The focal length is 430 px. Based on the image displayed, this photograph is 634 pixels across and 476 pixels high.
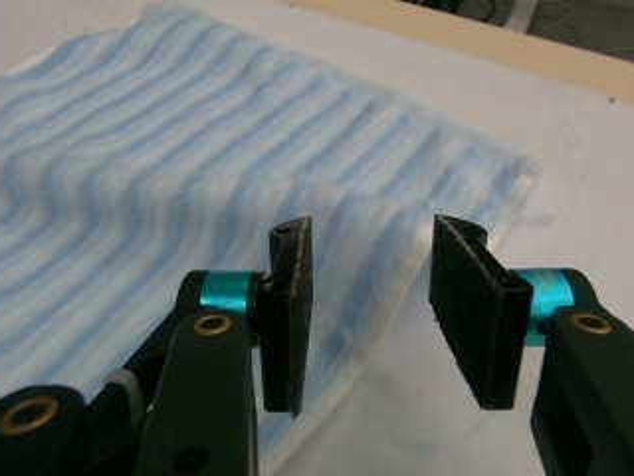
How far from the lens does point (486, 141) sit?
0.659 ft

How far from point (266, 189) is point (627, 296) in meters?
0.144

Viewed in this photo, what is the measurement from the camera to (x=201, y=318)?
0.232ft

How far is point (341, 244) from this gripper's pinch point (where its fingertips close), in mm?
54

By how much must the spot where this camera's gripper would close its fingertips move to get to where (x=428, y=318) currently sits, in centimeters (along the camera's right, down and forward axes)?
(2.8, 2.0, 3.9)

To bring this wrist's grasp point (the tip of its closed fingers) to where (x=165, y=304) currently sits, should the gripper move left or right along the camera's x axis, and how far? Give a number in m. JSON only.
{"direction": "left", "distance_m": 0.067}

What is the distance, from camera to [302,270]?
0.283ft

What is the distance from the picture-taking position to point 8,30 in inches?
10.89

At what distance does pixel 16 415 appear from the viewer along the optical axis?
2.12 inches

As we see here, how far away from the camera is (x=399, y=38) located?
246 mm

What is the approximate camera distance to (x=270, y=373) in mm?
77

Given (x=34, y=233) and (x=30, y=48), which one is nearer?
(x=34, y=233)

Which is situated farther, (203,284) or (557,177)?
(557,177)

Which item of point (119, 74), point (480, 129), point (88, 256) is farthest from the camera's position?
point (119, 74)

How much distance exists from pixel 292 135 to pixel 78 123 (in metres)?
0.110

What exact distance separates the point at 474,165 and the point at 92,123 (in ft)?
0.616

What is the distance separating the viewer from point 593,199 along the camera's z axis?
179 millimetres

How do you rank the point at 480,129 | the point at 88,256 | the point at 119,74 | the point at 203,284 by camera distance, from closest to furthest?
the point at 203,284 < the point at 88,256 < the point at 480,129 < the point at 119,74

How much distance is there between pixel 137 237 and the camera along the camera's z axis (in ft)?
0.579

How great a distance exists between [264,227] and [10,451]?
0.128 m

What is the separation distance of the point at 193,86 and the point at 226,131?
0.043m

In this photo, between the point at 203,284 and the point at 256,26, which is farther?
the point at 256,26

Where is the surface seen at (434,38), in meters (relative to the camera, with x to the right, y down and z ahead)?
(0.068, -0.115, 0.246)

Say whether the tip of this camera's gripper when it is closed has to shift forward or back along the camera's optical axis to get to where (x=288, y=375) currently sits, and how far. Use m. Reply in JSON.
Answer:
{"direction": "back", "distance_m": 0.035}

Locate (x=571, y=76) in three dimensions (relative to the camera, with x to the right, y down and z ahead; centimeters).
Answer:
(13.7, -8.7, 22.7)

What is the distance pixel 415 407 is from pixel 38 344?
0.131 m

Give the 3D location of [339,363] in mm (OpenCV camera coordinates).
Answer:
(8, 42, 143)
